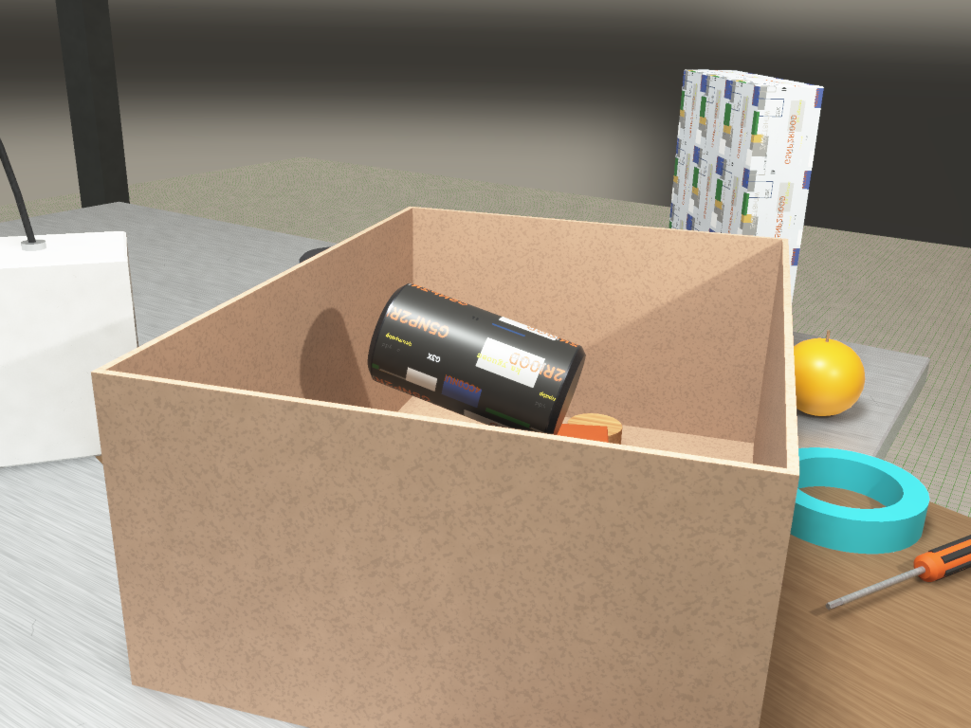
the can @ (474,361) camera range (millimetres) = 552
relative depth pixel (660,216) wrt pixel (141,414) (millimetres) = 4711
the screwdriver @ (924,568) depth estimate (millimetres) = 576
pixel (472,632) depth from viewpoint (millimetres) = 405
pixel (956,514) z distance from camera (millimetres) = 663
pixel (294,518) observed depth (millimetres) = 411
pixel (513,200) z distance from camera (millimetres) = 5446
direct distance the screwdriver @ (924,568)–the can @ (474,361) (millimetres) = 304
